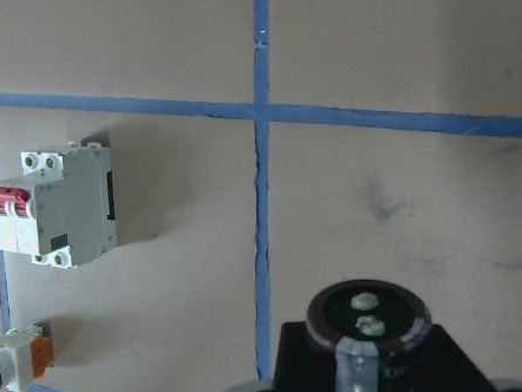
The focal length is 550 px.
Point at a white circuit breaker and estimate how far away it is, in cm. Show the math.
Position in the image: (54, 210)
Edges: (45, 148), (54, 266)
Span in pixels = sqrt((54 - 45)**2 + (266 - 148)**2) = 118 px
Real span ~ 7.9 cm
Distance from the camera = focal length * real span / span in pixels = 550 * 7.9 / 118 = 36.8 cm
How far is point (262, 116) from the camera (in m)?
0.34
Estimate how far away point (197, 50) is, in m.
0.35
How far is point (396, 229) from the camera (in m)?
0.32
